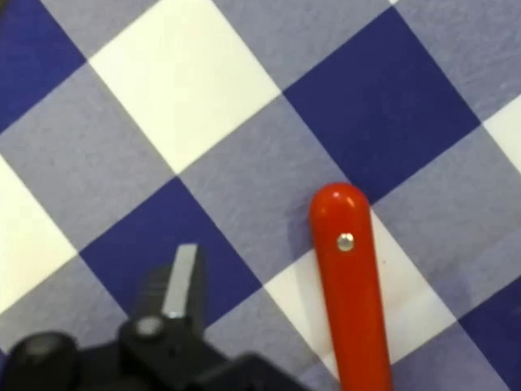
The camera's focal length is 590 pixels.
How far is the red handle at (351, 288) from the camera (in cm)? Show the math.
True size: about 1.6 cm
Edges: (323, 293), (379, 285)
Size in pixels = sqrt((379 - 323)^2 + (293 - 285)^2) = 57 px
Depth = focal length * true size / size in pixels = 590 * 1.6 / 57 = 16.6 cm
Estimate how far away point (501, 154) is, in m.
0.17
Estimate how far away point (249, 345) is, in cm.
18.5
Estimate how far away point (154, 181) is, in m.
0.18
